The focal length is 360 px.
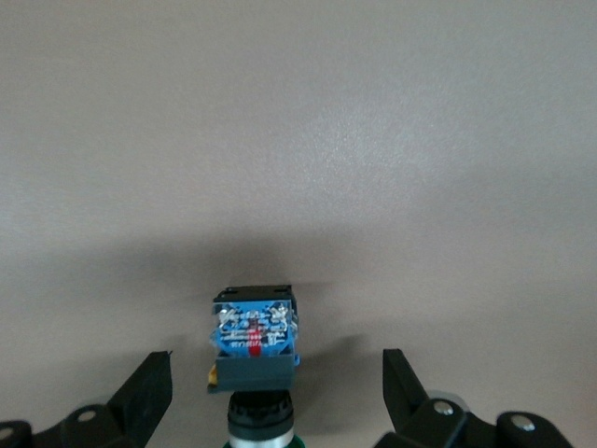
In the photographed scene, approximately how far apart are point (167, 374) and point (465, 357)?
0.138 m

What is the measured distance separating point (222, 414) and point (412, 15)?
0.212 metres

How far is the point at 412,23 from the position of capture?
0.168m

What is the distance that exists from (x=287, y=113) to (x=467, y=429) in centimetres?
14.0

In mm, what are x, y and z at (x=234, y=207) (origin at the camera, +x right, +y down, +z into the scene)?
(-31, -8, 171)

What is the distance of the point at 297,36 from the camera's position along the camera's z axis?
16.8 cm

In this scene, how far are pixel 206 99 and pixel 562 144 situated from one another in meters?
0.171

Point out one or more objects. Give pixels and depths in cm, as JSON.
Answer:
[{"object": "button", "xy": [254, 350], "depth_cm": 14.2}]

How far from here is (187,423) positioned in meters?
0.176

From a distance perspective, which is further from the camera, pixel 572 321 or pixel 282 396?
pixel 572 321

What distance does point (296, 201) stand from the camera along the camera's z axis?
17.2 centimetres

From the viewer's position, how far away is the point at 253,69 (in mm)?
168

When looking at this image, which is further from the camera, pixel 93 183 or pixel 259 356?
pixel 93 183

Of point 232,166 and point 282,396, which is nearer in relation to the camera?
point 282,396

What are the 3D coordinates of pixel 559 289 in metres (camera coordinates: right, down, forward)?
(0.126, 0.031, 0.175)

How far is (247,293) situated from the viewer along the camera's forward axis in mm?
158

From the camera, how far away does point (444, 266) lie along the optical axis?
0.174 m

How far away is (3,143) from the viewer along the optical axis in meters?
0.169
